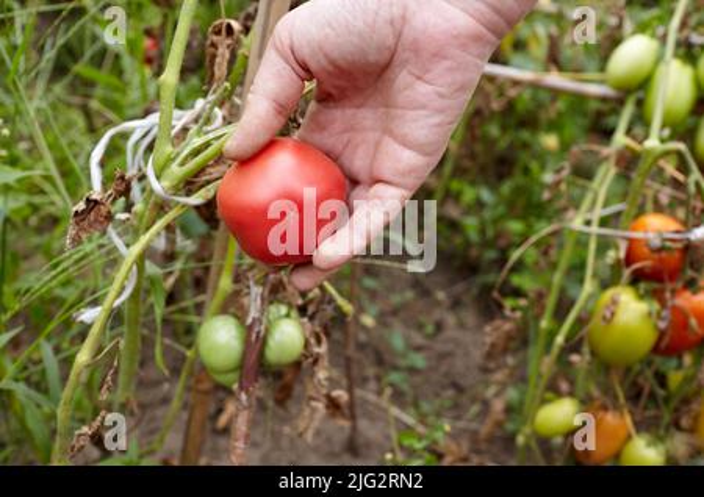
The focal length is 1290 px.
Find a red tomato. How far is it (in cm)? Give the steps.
Position in the image: (283, 202)
Edges: (232, 233), (337, 166)
Span in the image = sqrt((337 - 232)^2 + (233 - 166)^2) = 125 px
True span ≈ 6.8 cm
Depth = focal length * true span / span in the image = 1290 * 6.8 / 125 = 70.2 cm
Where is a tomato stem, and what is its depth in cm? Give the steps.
Position in the image: (102, 327)
Edges: (52, 461), (215, 183)
Span in the image = sqrt((215 - 52)^2 + (461 - 183)^2) = 322 px
True span ≈ 18.1 cm
Depth = focal length * true span / span in the image = 1290 * 18.1 / 322 = 72.5 cm
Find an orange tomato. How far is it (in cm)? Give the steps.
Position in the image: (659, 257)
Edges: (653, 213), (657, 280)
Span in the image = sqrt((657 - 653)^2 + (280 - 213)^2) = 67 px
True span ≈ 4.8 cm
Depth = focal length * true span / span in the image = 1290 * 4.8 / 67 = 92.4 cm
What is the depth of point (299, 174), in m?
0.701
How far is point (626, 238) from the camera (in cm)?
92.2
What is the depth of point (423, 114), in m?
0.754
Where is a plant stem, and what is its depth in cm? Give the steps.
Position in the image: (562, 272)
Edges: (521, 457), (634, 94)
Span in the image = sqrt((634 - 521)^2 + (457 - 94)^2) = 380 px
True span ≈ 28.7 cm
Depth = focal length * true span / span in the image = 1290 * 28.7 / 380 = 97.4 cm
